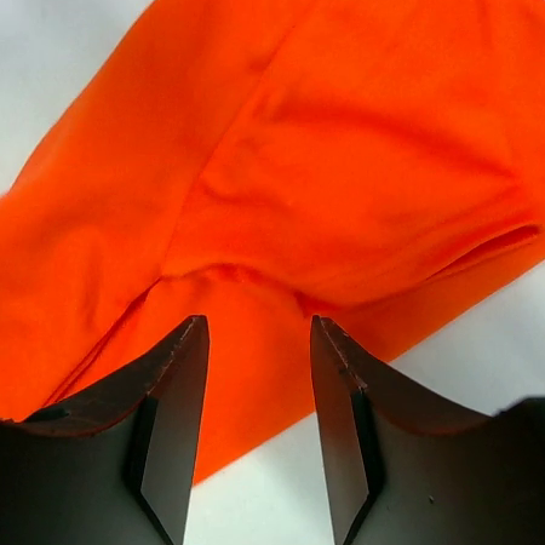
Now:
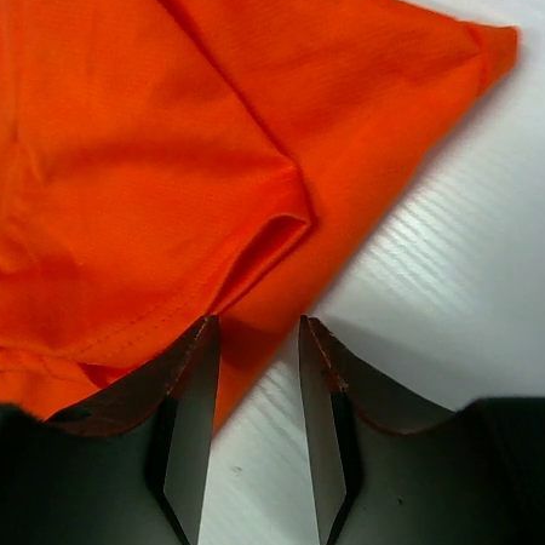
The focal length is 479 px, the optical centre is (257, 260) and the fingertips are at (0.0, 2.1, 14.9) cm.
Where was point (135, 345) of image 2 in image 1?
[356, 289]
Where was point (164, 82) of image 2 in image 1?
[454, 80]
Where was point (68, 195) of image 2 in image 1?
[300, 140]
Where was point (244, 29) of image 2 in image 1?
[534, 62]
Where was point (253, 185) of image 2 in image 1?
[481, 187]
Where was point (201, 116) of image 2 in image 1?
[470, 119]
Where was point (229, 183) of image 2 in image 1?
[458, 177]
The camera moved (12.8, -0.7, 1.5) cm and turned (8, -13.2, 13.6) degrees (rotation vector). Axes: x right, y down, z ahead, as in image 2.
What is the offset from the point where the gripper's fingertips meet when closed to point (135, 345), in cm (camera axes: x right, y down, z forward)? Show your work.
Same point in image 1: (356, 289)
Lens distortion: small
Without the rotation = (356, 289) rotated by (-8, 13.2, -13.6) degrees = (494, 321)
Disparity in x = 494 - 135 = 359 px
Pixels from centre = 494 - 257 = 237 px
Depth = (focal length * move right - pixels from centre * move ahead) / disparity = (479 * 12.8 - 237 * 1.5) / 359 = (6131.2 - 355.5) / 359 = 5775.7 / 359 = 16.1 cm
Right of the camera = (x - centre x) * depth / focal length = (135 - 257) * 16.1 / 479 = -4.1 cm
Down from the camera = (y - centre y) * depth / focal length = (345 - 260) * 16.1 / 479 = 2.9 cm
From the fingertips = (right, down, depth) - fingertips = (-4.1, 2.9, 16.1) - (0.0, 2.1, 14.9) = (-4.1, 0.8, 1.2) cm
Between the fingers? maybe
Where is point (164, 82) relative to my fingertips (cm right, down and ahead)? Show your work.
Same point in image 1: (454, 80)
Lens distortion: small
Without the rotation = (454, 80) rotated by (-8, 13.2, -13.6) degrees = (537, 79)
Disparity in x = 537 - 164 = 373 px
Pixels from centre = 537 - 257 = 280 px
Depth = (focal length * move right - pixels from centre * move ahead) / disparity = (479 * 12.8 - 280 * 1.5) / 373 = (6131.2 - 420) / 373 = 5711.2 / 373 = 15.3 cm
Right of the camera = (x - centre x) * depth / focal length = (164 - 257) * 15.3 / 479 = -3.0 cm
Down from the camera = (y - centre y) * depth / focal length = (82 - 260) * 15.3 / 479 = -5.7 cm
From the fingertips = (right, down, depth) - fingertips = (-3.0, -5.7, 15.3) - (0.0, 2.1, 14.9) = (-3.0, -7.8, 0.4) cm
Between the fingers? no
